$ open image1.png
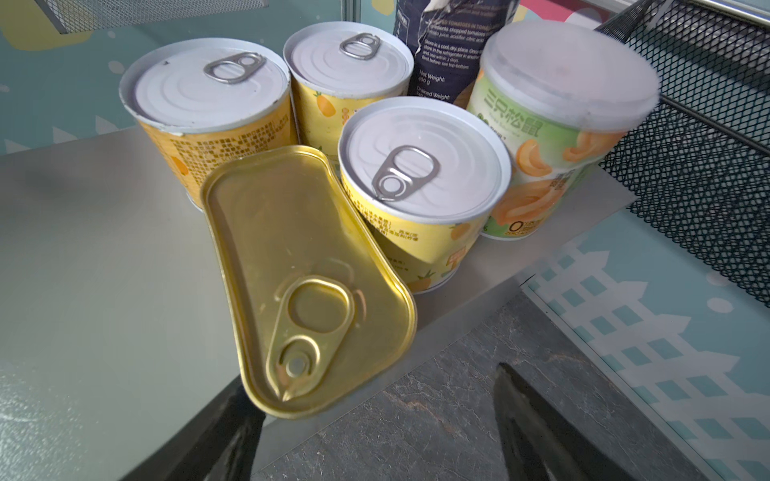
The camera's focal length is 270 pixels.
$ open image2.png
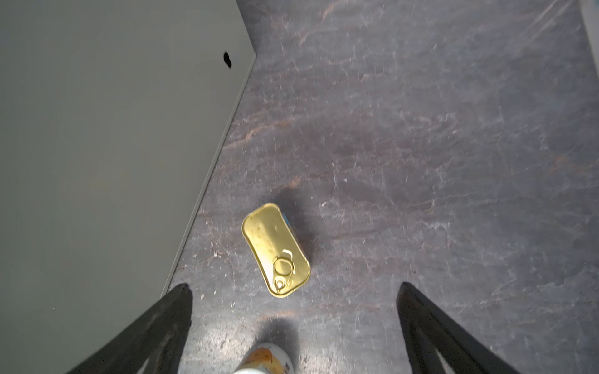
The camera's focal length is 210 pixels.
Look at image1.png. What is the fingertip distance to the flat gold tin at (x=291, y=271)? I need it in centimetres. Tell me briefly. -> Roughly 4.7 centimeters.
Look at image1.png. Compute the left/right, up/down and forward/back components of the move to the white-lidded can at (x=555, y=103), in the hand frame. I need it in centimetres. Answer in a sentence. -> It needs 7.1 centimeters right, 8.1 centimeters up and 5.3 centimeters forward.
